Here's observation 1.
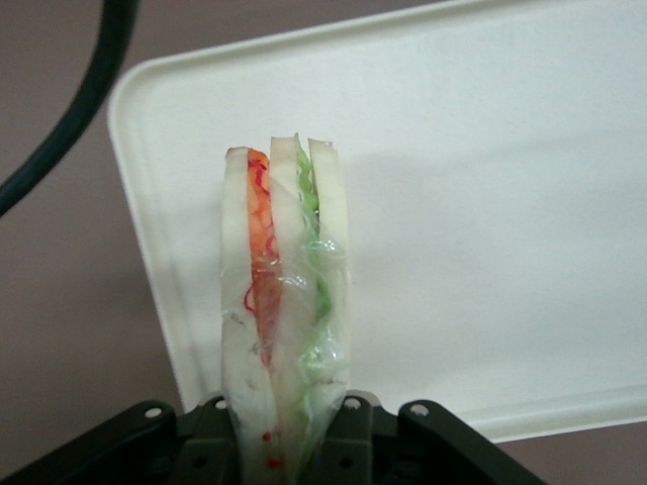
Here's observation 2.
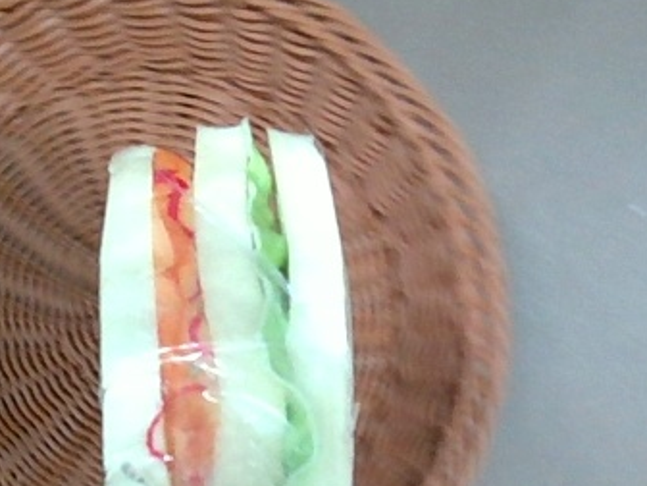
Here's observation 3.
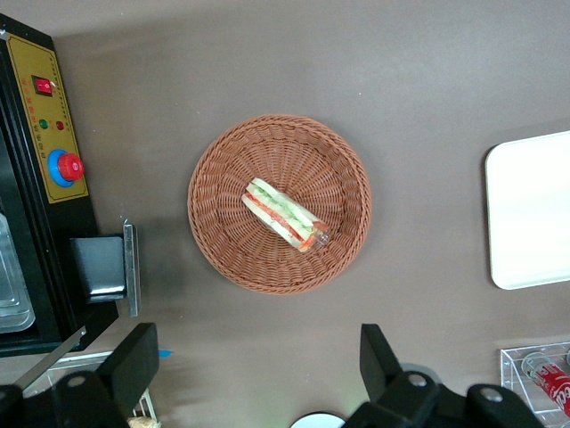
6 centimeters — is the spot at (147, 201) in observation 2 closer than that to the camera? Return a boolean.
False

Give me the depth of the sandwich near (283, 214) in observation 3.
About 50.9 centimeters from the camera.

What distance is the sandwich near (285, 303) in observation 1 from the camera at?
Its depth is about 11.2 centimeters.

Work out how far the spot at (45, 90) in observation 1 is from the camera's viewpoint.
Roughly 23.1 centimeters.

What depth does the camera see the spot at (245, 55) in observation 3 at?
Approximately 54.9 centimeters.

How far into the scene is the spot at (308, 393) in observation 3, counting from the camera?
The camera is 69.7 centimeters from the spot at (308, 393) in observation 3.

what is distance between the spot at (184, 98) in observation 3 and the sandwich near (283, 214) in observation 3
Somewhere around 25.8 centimeters.

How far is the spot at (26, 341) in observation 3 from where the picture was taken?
Roughly 49.6 centimeters from the viewpoint.

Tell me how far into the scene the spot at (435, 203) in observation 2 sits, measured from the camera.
It's roughly 29.3 centimeters from the lens.

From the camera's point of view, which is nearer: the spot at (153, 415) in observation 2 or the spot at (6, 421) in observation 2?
The spot at (153, 415) in observation 2.

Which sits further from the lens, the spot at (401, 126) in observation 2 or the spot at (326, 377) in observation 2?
My answer is the spot at (401, 126) in observation 2.

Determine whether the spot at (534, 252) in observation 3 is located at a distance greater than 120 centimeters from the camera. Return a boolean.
False

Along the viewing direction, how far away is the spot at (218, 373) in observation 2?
Roughly 11.0 centimeters.

